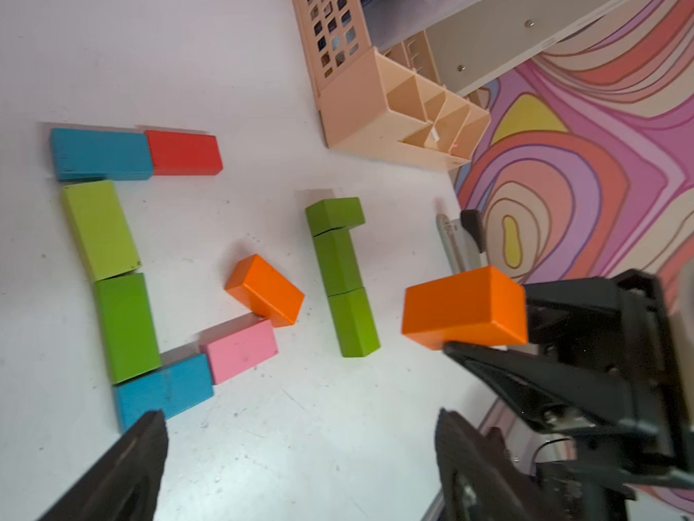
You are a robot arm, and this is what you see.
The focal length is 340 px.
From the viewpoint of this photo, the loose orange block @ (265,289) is 10.8 in away.
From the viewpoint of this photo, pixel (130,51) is 9.8 in away.
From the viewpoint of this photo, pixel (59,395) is 7.2 in away.
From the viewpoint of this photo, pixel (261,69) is 14.2 in away.
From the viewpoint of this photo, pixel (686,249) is 22.1 in away.
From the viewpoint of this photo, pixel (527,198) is 26.2 in away.
